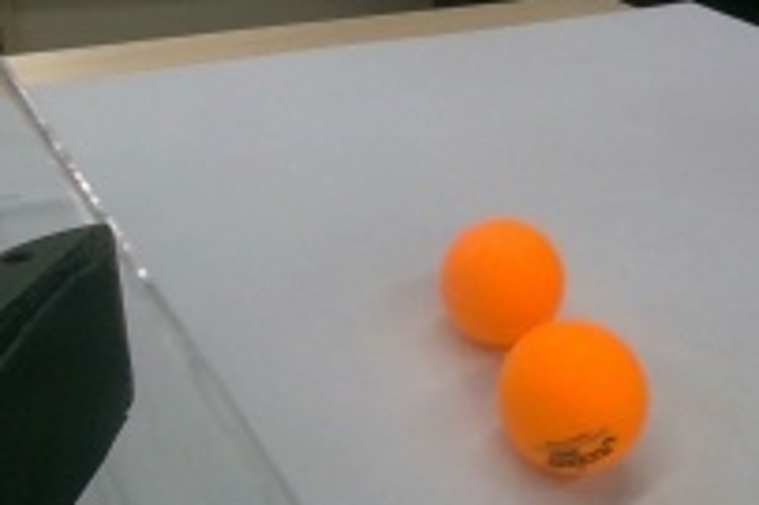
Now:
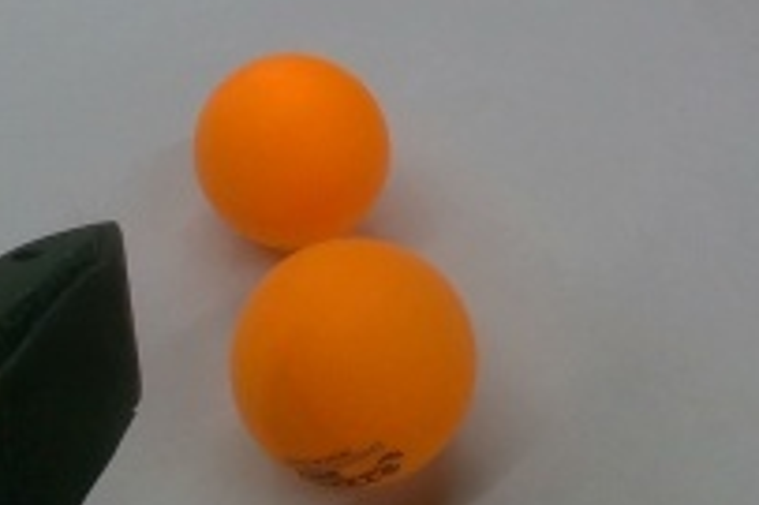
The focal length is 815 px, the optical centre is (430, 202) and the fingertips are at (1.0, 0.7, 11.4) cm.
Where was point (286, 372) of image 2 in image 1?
[537, 391]
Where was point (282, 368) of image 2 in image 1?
[534, 389]
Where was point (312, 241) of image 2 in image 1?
[534, 328]
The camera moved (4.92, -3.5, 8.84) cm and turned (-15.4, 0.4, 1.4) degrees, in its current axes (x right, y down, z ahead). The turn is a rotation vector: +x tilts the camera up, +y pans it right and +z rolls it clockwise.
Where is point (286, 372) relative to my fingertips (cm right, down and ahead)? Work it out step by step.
Same point in image 1: (537, 391)
Lens distortion: small
Without the rotation = (537, 391) rotated by (15.4, -0.4, -1.4) degrees = (530, 166)
Disparity in x = 530 - 286 = 244 px
Pixels from centre = 530 - 430 = 100 px
Depth = (focal length × move right - pixels from centre × move ahead) / disparity = (815 × 4.92 - 100 × 8.84) / 244 = (4009.8 - 884) / 244 = 3125.8 / 244 = 12.8 cm
Right of the camera = (x - centre x) × depth / focal length = (286 - 430) × 12.8 / 815 = -2.3 cm
Down from the camera = (y - centre y) × depth / focal length = (372 - 202) × 12.8 / 815 = 2.7 cm
From the fingertips = (right, down, depth) - fingertips = (-2.3, 2.7, 12.8) - (1.0, 0.7, 11.4) = (-3.3, 2.0, 1.4) cm
Between the fingers? no
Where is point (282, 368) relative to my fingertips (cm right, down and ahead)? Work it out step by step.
Same point in image 1: (534, 389)
Lens distortion: small
Without the rotation = (534, 389) rotated by (15.4, -0.4, -1.4) degrees = (528, 164)
Disparity in x = 528 - 282 = 246 px
Pixels from centre = 528 - 430 = 98 px
Depth = (focal length × move right - pixels from centre × move ahead) / disparity = (815 × 4.92 - 98 × 8.84) / 246 = (4009.8 - 866.32) / 246 = 3143.48 / 246 = 12.8 cm
Right of the camera = (x - centre x) × depth / focal length = (282 - 430) × 12.8 / 815 = -2.3 cm
Down from the camera = (y - centre y) × depth / focal length = (368 - 202) × 12.8 / 815 = 2.6 cm
From the fingertips = (right, down, depth) - fingertips = (-2.3, 2.6, 12.8) - (1.0, 0.7, 11.4) = (-3.3, 1.9, 1.4) cm
Between the fingers? no
